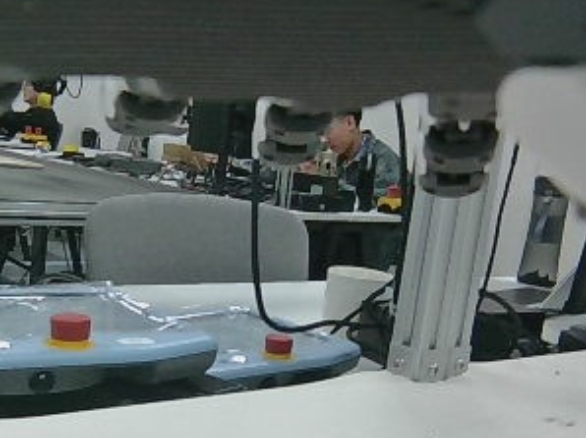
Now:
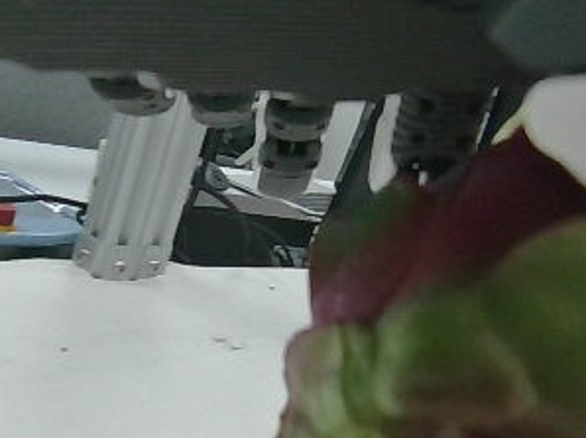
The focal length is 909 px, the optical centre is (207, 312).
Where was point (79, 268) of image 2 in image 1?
[398, 375]
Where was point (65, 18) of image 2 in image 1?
on the gripper
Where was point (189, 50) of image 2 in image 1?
on the gripper
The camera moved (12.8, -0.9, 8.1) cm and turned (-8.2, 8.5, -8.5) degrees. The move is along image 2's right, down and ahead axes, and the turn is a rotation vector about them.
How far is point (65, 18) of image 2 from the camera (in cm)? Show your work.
Match in image 1: it moves with the camera, so can't triangulate
Depth ≈ 9.7 cm
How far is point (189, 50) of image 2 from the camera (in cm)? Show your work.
Match in image 1: it moves with the camera, so can't triangulate
Depth ≈ 10.1 cm
